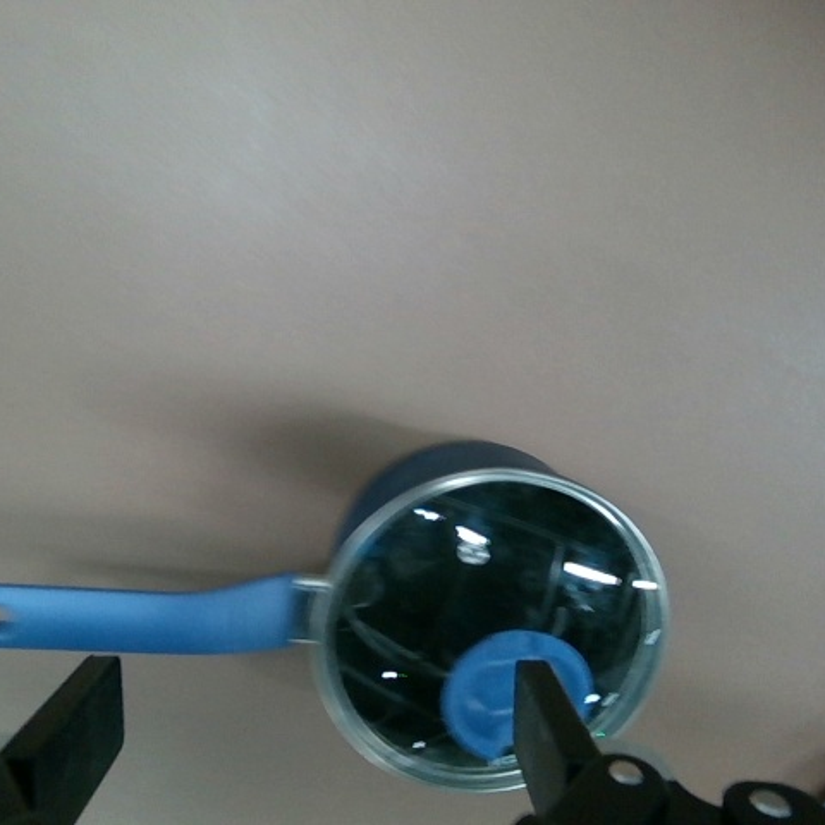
Query: Would a small leftward shift of the gripper, as seen by the wrist camera, take it toward or away from the handle?
Result: Toward
Query: If the handle were slid right in the camera's view with the gripper held still, would the two get closer?
Result: Yes
